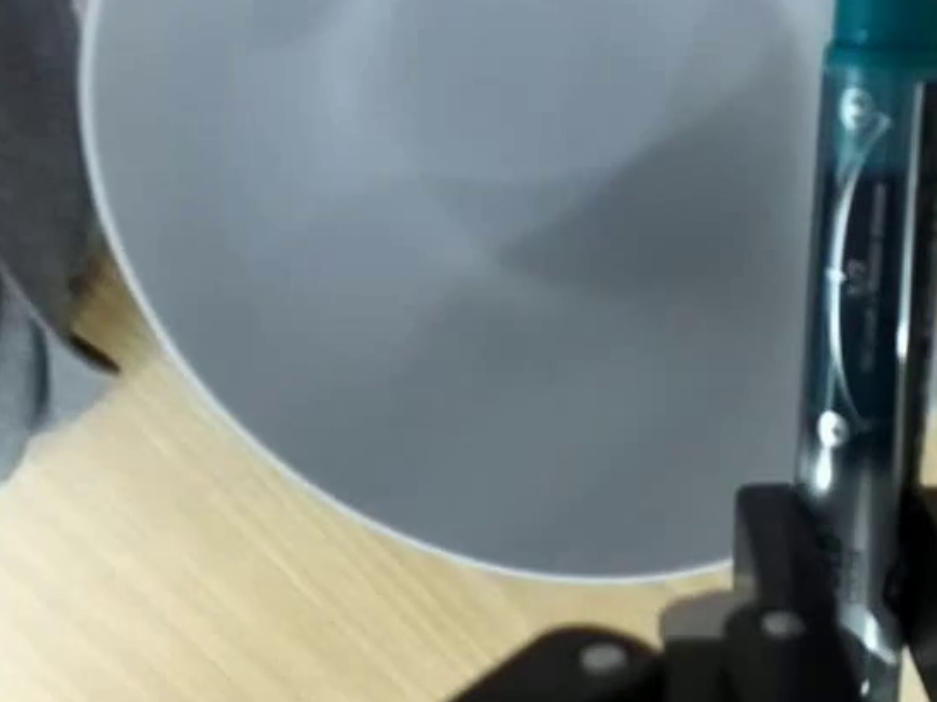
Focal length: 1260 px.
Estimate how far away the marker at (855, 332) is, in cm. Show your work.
Real size ≈ 1.4 cm
Endpoints: (806, 329), (932, 337)
Apparent size = √((932 − 806)² + (337 − 329)²) = 126 px
Depth = focal length × real size / apparent size = 1260 × 1.4 / 126 = 14.0 cm
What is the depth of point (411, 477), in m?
0.284
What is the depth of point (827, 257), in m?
0.144
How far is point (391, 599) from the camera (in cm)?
38.5
